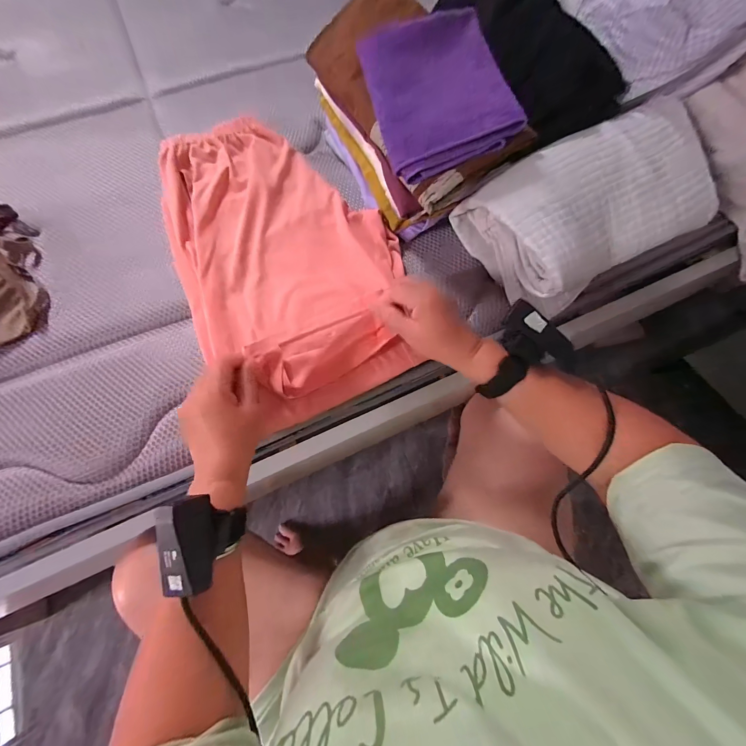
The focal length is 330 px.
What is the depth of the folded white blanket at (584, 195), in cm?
39.2
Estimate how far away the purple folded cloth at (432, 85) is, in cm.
35.8
